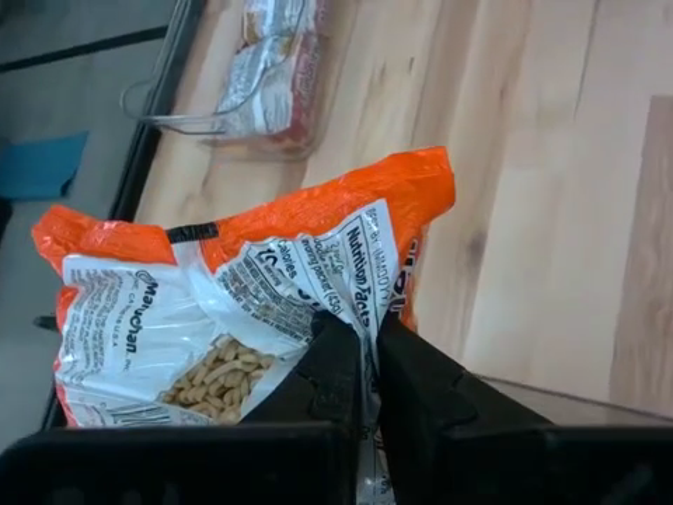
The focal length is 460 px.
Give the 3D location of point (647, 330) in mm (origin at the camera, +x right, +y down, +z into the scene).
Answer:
(197, 50, 291)

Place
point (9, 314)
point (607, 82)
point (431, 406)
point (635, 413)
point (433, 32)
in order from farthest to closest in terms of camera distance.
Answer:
point (9, 314)
point (433, 32)
point (607, 82)
point (635, 413)
point (431, 406)

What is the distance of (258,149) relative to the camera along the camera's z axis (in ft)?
1.480

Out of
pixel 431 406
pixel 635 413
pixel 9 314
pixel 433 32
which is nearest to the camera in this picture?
pixel 431 406

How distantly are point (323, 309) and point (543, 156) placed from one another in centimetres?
30.8

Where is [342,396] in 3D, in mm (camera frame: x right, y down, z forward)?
(1, 21, 66)

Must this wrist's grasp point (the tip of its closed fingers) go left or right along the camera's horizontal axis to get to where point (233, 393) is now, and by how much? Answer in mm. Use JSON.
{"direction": "left", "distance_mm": 30}

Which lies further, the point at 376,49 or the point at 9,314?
the point at 9,314

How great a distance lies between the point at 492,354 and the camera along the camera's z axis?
0.323 meters

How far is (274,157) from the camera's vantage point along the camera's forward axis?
0.445 metres

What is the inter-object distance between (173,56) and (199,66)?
0.134 ft

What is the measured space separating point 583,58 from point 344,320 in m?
0.346

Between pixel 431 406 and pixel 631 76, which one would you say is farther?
pixel 631 76

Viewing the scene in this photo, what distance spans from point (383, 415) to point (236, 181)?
400 mm

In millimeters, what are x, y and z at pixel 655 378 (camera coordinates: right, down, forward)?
(197, 78, 282)

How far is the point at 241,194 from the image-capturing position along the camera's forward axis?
17.78 inches

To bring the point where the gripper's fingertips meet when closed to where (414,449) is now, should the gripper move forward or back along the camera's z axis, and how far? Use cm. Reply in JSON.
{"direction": "back", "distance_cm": 3.9}

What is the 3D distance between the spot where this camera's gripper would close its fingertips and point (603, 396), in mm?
252

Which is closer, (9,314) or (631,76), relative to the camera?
(631,76)

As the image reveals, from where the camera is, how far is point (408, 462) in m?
0.073

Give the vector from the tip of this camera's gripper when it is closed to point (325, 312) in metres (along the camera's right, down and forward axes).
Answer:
(-0.009, -0.007, -0.011)

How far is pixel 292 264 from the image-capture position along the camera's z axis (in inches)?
3.94

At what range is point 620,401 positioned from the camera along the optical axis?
286 mm

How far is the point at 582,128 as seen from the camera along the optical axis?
337 millimetres

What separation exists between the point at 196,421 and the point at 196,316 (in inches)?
0.92

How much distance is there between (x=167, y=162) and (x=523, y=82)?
0.373 meters

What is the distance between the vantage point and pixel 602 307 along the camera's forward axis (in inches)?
11.98
